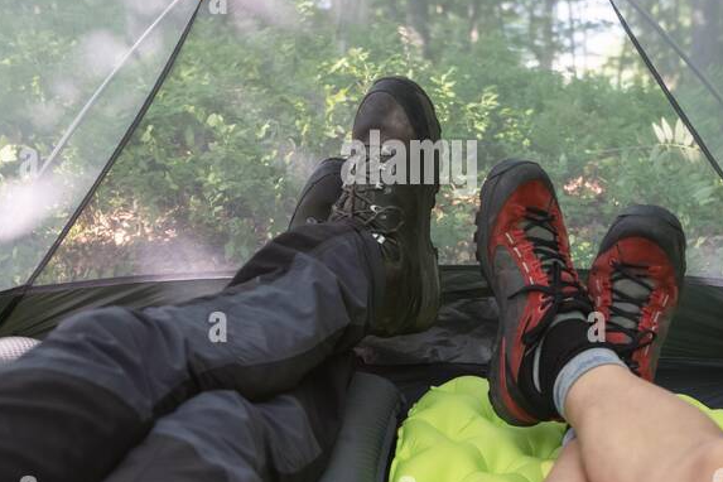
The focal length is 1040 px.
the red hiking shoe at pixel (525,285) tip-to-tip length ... 11.1 inches
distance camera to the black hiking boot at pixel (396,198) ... 47.1 inches
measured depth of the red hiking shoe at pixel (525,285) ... 43.2 inches
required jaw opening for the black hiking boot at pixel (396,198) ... 4.5 inches
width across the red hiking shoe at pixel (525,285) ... 3.9 inches
